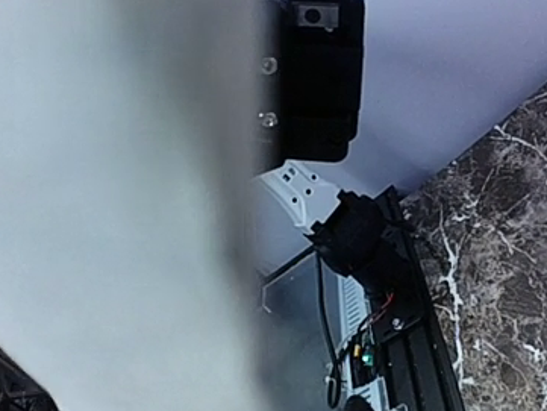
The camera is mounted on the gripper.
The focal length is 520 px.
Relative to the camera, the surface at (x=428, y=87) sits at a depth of 73 cm.
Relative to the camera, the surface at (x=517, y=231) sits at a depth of 56 cm.
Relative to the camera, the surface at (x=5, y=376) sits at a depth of 302 cm.
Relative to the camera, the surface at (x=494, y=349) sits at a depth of 47 cm.
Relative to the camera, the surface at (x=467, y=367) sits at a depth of 48 cm.
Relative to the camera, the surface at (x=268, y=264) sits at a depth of 94 cm.
